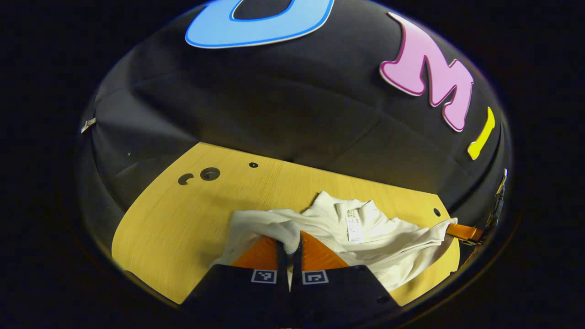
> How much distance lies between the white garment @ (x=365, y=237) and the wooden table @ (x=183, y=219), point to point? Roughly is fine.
It comes to 391 mm.
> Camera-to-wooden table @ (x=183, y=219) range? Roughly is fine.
218 mm.
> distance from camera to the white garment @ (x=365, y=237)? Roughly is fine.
Roughly 259 mm from the viewpoint.
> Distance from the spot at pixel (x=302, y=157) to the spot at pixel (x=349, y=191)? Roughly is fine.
Roughly 179 mm.
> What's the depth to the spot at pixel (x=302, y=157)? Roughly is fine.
Its depth is about 419 mm.
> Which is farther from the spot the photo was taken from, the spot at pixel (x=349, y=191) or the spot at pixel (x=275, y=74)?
That would be the spot at pixel (x=349, y=191).
